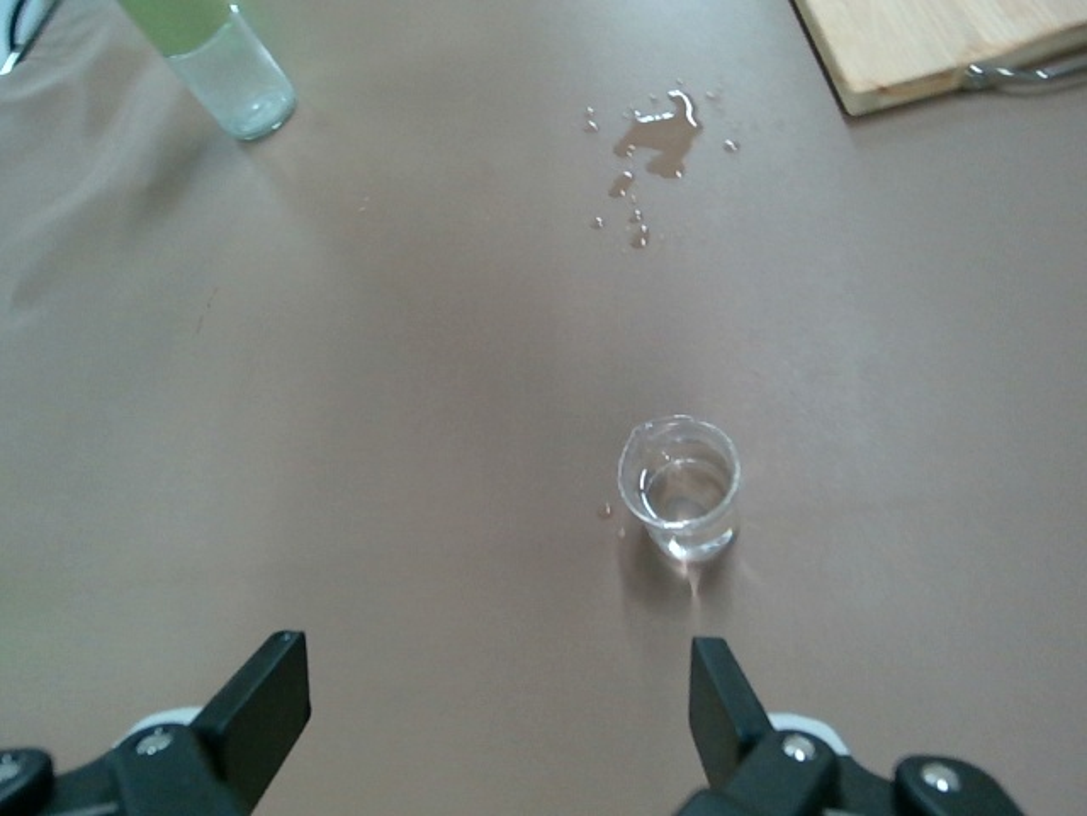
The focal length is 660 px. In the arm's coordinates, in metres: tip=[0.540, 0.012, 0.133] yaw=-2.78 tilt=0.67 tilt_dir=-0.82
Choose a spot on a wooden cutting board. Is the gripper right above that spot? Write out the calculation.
Wooden cutting board: pixel (892, 51)
Going straight down, the gripper lands at: (618, 699)
Offset right in the picture ≈ 0.192 m
Offset up in the picture ≈ 0.342 m
Picture right, in the arm's axes = (cos(yaw), sin(yaw)) = (cos(-2.78), sin(-2.78)) = (-0.935, -0.354)
Picture up, in the arm's axes = (-sin(yaw), cos(yaw)) = (0.354, -0.935)
Move = offset right * picture right + offset up * picture up = 0.192 * (-0.935, -0.354) + 0.342 * (0.354, -0.935) = (-0.058, -0.388) m
New position = tip + move = (0.540, 0.012) + (-0.058, -0.388) = (0.482, -0.376) m
Length of the move = sqrt((-0.058)^2 + (-0.388)^2) = 0.392 m
Lined up (within 0.02 m)? 0.392 >= 0.02, so no
